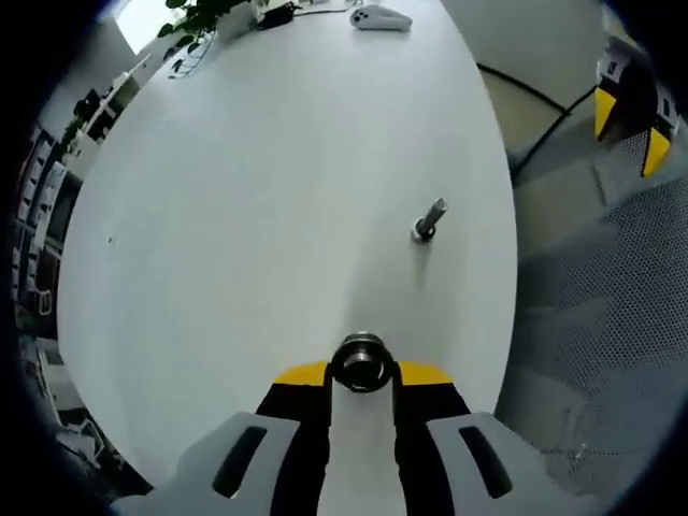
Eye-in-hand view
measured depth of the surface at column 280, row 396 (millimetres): 73
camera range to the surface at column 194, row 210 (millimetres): 215
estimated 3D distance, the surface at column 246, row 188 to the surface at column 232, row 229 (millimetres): 48
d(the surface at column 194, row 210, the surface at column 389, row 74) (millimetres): 333
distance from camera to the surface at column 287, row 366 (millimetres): 179
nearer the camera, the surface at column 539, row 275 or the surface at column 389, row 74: surface at column 539, row 275
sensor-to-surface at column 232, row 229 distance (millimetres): 208
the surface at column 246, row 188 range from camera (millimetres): 217
